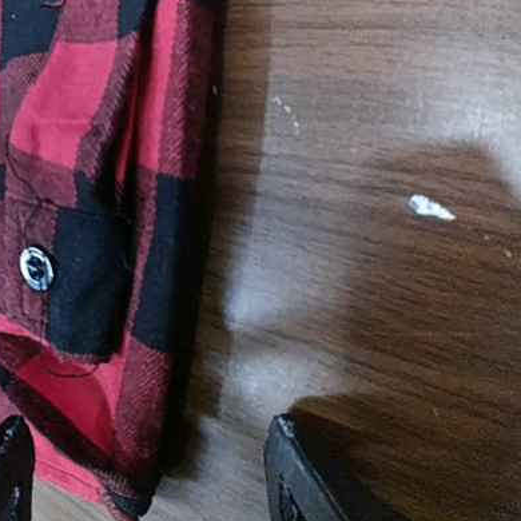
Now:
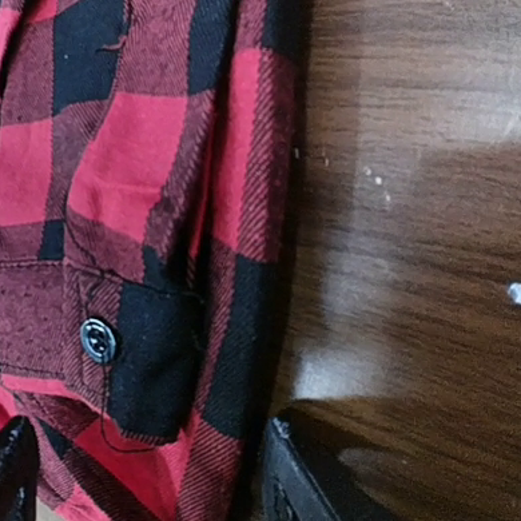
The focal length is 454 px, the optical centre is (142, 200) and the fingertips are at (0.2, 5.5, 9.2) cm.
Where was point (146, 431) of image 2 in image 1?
[80, 351]
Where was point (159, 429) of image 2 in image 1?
[93, 348]
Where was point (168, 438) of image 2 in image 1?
[102, 358]
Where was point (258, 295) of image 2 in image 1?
[177, 209]
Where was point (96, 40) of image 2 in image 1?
[41, 0]
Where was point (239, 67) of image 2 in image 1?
[161, 11]
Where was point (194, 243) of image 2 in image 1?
[121, 169]
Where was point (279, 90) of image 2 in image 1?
[195, 29]
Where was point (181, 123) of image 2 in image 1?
[110, 64]
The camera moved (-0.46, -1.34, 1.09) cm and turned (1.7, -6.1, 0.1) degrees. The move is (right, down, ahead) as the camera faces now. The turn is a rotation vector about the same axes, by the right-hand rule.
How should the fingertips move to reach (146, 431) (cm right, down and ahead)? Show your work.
Same point in image 1: (80, 351)
Lens distortion: too large to triangulate
Depth by eye ≈ 9.6 cm
Right of the camera ≈ 0.1 cm
Down from the camera ≈ 5.4 cm
From the fingertips = (right, down, depth) - fingertips = (0.1, 5.4, 9.6) - (0.2, 5.5, 9.2) = (-0.1, -0.1, 0.4) cm
Is that point where the fingertips would close? yes
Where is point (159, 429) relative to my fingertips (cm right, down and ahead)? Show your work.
Same point in image 1: (93, 348)
Lens distortion: too large to triangulate
Depth by eye ≈ 9.6 cm
Right of the camera ≈ 0.4 cm
Down from the camera ≈ 5.3 cm
From the fingertips = (right, down, depth) - fingertips = (0.4, 5.3, 9.6) - (0.2, 5.5, 9.2) = (0.2, -0.2, 0.4) cm
Is that point where the fingertips would close? yes
